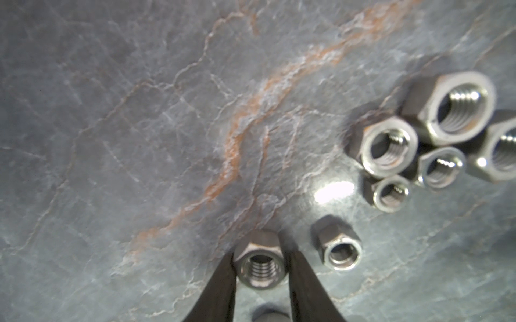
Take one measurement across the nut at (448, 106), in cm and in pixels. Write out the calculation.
Physical span ≈ 2.5 cm
Endpoints: (443, 74), (455, 143)
Apparent span = √((455 - 443)² + (143 - 74)²) = 70 px
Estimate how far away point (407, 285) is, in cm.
10.1
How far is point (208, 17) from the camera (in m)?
0.068
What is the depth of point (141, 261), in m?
0.098
